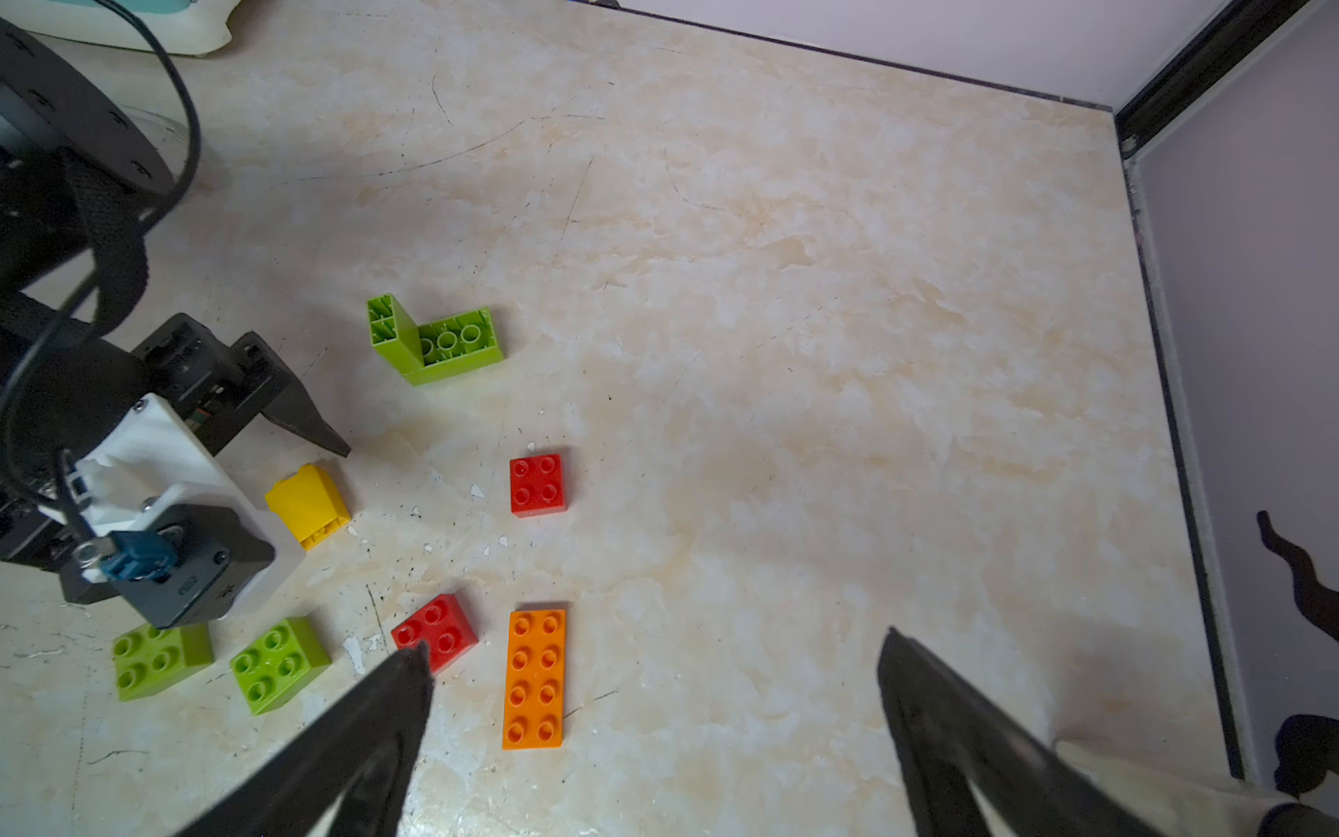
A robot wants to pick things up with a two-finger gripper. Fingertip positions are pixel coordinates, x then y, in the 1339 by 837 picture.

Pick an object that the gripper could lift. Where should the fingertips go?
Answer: [[499, 495], [582, 483]]

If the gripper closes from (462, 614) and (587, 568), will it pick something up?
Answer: No

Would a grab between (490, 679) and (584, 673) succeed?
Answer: Yes

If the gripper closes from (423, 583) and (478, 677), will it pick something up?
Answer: Yes

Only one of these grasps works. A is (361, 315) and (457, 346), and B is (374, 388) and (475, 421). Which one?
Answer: A

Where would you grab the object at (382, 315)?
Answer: [[405, 297], [416, 393]]

